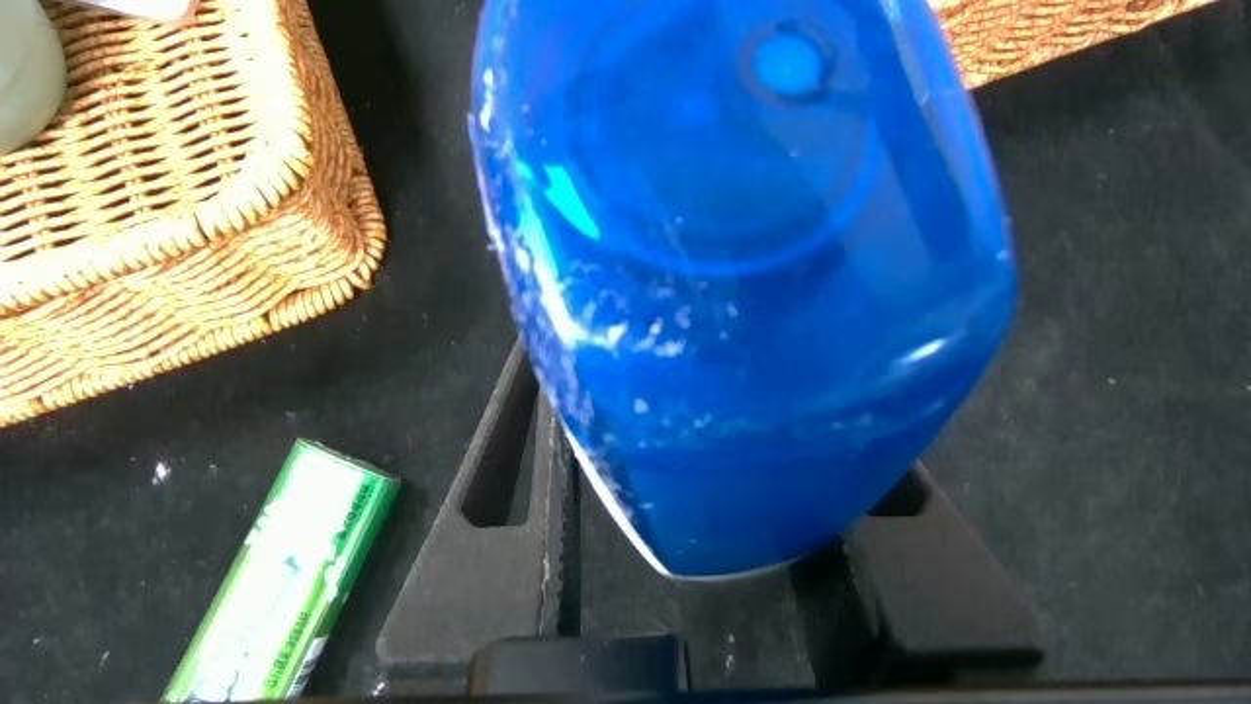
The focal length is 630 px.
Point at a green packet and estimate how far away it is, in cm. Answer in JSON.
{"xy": [284, 573], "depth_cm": 16.4}
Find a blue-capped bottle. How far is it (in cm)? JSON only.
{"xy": [743, 274], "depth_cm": 5.1}
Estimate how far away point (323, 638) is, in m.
0.167
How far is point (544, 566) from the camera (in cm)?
7.6
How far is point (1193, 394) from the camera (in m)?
0.209
